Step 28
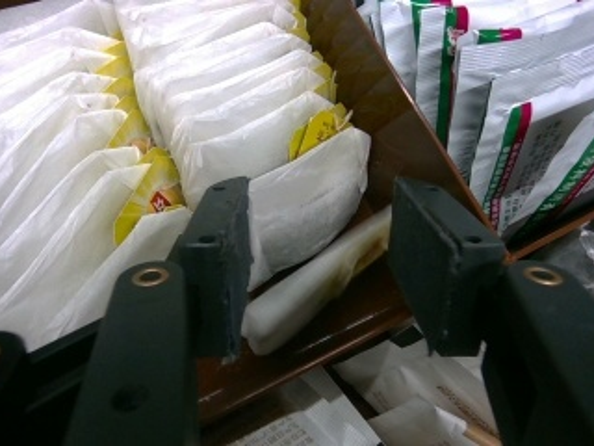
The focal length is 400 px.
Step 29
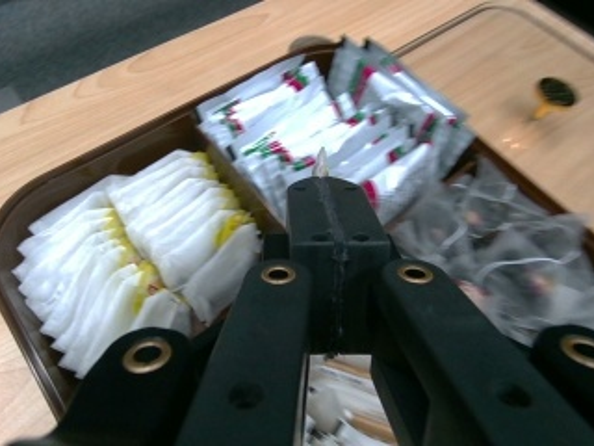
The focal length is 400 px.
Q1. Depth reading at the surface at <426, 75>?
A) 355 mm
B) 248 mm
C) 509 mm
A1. A

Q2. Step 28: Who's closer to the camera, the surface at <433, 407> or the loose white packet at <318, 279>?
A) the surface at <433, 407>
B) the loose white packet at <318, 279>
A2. A

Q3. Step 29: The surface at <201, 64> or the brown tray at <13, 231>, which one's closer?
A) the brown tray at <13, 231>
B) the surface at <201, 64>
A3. A

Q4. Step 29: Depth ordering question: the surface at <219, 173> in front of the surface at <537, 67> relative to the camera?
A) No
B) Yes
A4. B

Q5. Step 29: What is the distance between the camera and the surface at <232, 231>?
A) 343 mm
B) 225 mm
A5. B

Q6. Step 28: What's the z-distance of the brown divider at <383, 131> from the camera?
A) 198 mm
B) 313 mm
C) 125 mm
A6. C

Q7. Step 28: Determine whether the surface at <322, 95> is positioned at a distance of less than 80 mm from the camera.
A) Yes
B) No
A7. B

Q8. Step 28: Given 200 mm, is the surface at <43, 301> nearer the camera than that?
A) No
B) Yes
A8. B

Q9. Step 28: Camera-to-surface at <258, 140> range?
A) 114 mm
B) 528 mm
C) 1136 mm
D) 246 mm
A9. A

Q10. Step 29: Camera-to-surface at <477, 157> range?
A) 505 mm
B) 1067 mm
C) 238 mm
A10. C

